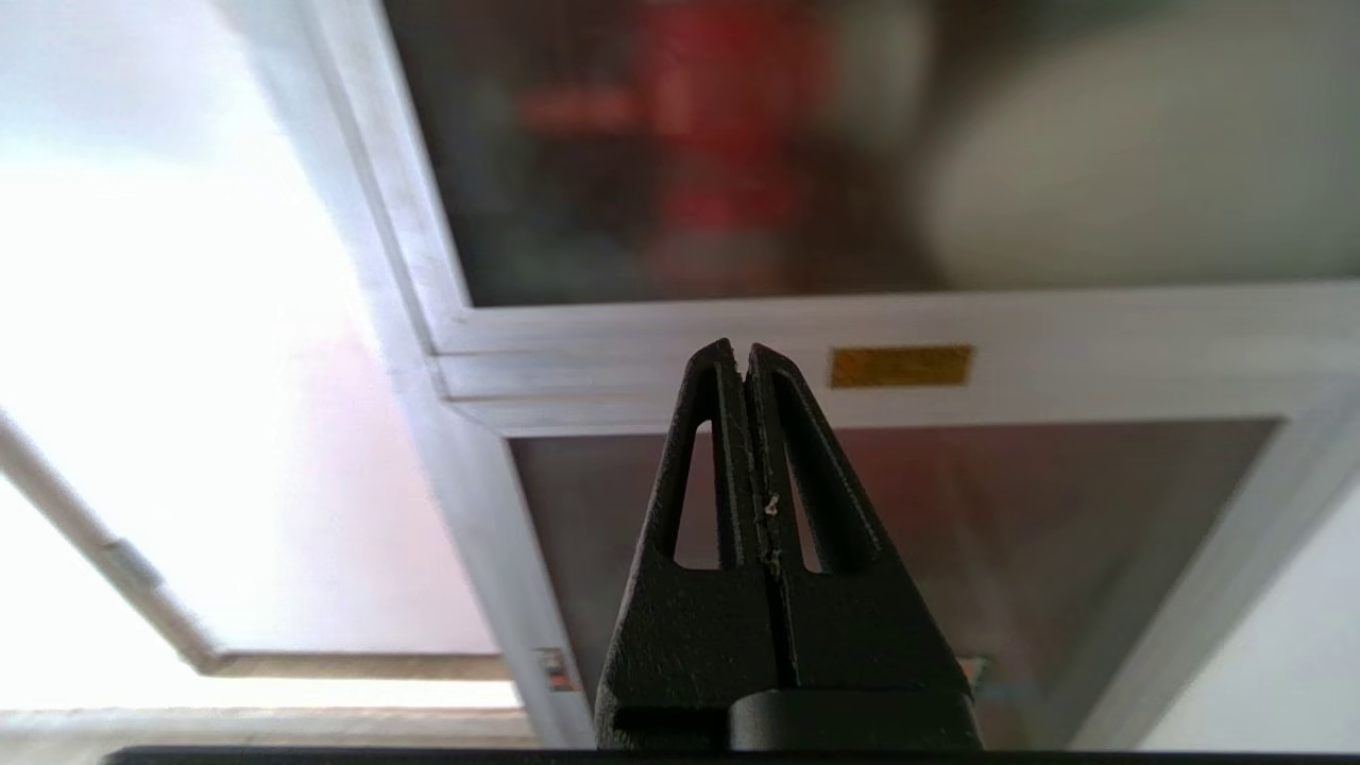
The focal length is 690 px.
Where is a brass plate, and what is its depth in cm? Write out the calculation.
Location: (902, 366)
Endpoints: (829, 368), (971, 365)
Span in pixels = √((971 − 829)² + (368 − 365)²) = 142 px
Real span ≈ 9.3 cm
Depth = focal length × real span / span in pixels = 690 × 9.3 / 142 = 45.2 cm
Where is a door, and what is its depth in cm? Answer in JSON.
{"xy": [744, 158], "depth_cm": 37.2}
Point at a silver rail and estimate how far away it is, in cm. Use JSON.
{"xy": [1116, 360], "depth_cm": 44.6}
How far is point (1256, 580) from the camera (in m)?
0.598
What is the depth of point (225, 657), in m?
1.171
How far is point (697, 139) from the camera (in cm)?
36.6
